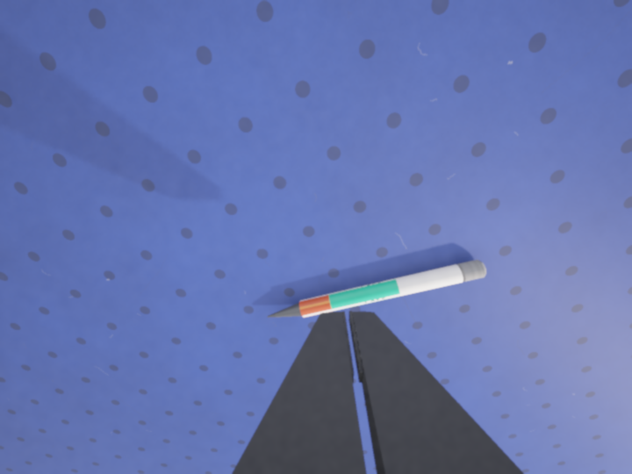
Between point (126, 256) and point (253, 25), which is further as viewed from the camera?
point (126, 256)

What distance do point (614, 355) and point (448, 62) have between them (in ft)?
0.569

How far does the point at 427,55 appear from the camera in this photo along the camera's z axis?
84 millimetres

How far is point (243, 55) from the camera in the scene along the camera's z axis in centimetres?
8.6

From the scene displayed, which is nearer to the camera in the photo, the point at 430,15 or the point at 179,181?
the point at 430,15

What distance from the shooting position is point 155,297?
0.129m

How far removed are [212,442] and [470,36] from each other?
0.259 m

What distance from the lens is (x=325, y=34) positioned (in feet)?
0.271

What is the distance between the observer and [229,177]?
10.3cm

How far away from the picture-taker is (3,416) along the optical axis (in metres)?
0.175

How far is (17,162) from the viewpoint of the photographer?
0.336 ft

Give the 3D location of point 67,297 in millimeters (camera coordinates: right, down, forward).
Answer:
(-124, 30, 130)

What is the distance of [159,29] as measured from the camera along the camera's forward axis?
0.273ft

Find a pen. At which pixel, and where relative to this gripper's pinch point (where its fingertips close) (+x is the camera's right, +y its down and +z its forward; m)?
(386, 290), offset (0.020, -0.005, 0.022)

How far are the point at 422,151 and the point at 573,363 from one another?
0.485ft

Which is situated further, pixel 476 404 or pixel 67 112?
pixel 476 404

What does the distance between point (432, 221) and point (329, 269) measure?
4.8 centimetres

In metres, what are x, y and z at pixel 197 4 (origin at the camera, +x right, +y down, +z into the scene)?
(-0.036, -0.071, 0.080)
